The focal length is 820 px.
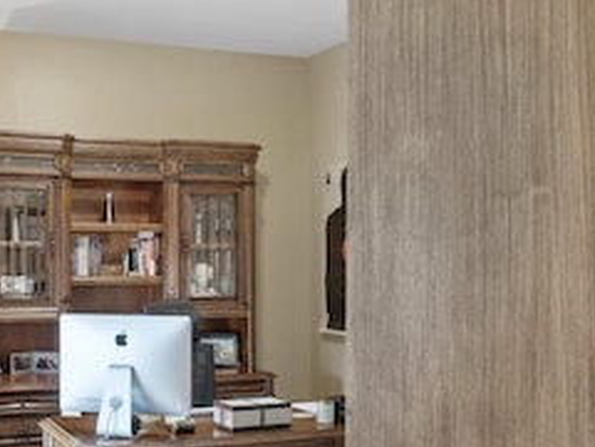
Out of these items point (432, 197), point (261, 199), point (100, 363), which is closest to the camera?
point (432, 197)

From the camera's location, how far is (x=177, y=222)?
15.6 feet

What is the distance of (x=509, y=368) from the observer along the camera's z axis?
81cm

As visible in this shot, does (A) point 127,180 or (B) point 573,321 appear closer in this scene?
(B) point 573,321

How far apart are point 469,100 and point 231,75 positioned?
4690 mm

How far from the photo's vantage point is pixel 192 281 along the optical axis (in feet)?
16.0

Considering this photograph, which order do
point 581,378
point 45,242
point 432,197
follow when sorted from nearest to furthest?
point 581,378 → point 432,197 → point 45,242

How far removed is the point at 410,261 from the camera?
943 mm

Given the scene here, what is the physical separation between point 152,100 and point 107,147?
682 mm

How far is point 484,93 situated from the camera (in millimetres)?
851

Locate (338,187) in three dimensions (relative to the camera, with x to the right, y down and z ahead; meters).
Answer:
(0.23, -0.22, 5.27)

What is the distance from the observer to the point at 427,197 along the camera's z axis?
0.92 metres

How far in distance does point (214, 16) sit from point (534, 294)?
13.6 feet

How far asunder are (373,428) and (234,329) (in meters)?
4.08

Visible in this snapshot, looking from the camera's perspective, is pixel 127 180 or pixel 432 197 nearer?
pixel 432 197

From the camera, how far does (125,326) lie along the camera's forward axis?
3093mm

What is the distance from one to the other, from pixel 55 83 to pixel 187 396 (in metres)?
2.51

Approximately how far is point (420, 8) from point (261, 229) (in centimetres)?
454

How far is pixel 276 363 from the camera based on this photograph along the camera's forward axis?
5.52 m

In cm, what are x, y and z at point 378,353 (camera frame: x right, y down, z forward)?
(9, 16, 99)

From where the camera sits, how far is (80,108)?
4909 millimetres

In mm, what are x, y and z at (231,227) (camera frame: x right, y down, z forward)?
(-415, 27, 4980)

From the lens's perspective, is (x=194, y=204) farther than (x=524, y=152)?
Yes
